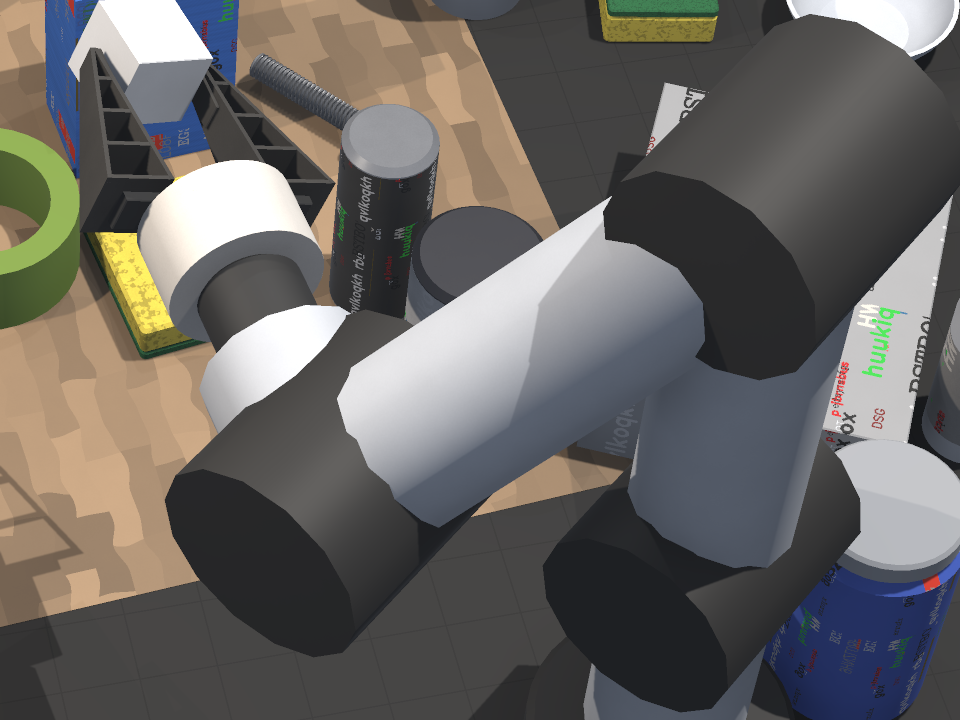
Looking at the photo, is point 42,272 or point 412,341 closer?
point 412,341

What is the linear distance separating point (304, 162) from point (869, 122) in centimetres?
35.0

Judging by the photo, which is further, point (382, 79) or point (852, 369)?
point (382, 79)

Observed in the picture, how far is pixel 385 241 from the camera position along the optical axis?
1936mm

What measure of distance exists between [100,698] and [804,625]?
363 millimetres

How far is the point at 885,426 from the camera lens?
190.3cm

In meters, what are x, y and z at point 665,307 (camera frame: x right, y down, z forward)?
(0.077, -0.022, 1.477)

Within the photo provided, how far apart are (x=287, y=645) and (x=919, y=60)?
0.743m

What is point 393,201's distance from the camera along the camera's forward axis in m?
1.910

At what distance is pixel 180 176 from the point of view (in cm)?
202.1

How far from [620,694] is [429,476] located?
0.260m

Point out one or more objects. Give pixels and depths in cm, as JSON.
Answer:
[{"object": "can", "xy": [381, 206], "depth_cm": 191.3}]

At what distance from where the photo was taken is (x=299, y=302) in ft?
5.301

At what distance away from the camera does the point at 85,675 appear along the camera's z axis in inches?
72.52

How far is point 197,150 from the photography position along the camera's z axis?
2.064 meters

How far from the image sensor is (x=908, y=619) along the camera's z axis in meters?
1.778

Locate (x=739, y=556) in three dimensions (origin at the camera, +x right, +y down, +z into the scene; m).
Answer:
(0.119, 0.090, 1.629)

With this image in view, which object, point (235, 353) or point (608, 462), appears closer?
point (235, 353)
